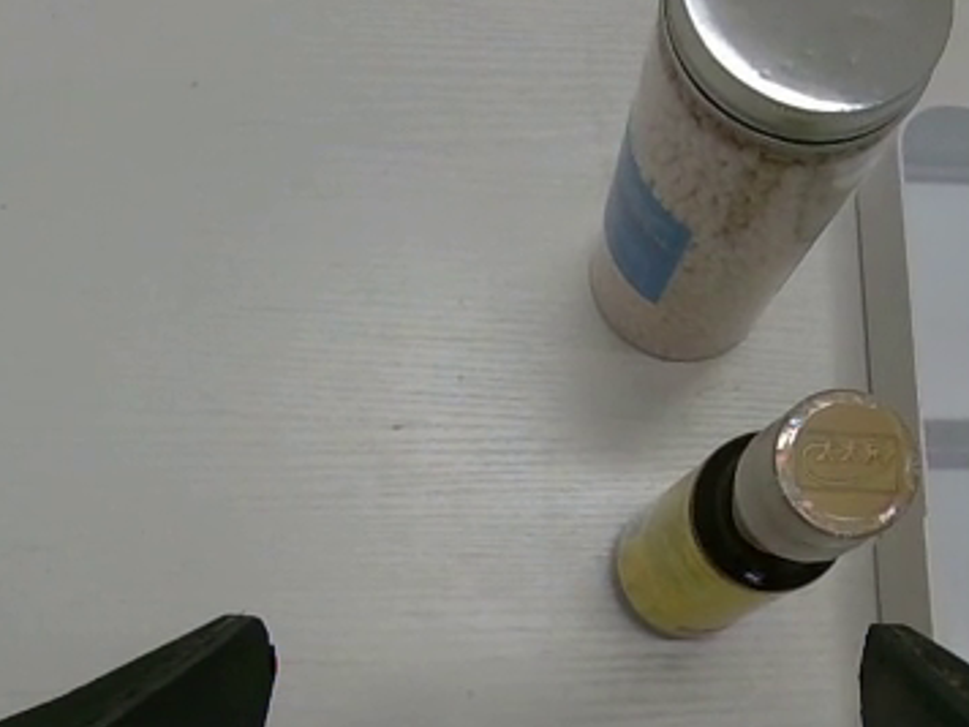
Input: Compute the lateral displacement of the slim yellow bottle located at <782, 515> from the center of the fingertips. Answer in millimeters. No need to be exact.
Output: 38 millimetres right.
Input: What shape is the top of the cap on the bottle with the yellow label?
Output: The top of the cap is round.
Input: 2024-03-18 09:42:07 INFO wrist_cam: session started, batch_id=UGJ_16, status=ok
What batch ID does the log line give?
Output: The batch ID is UGJ_16.
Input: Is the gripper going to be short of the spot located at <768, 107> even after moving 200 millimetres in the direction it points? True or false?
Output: False.
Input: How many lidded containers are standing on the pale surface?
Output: There are two lidded containers.
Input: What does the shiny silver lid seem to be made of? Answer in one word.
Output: Metal
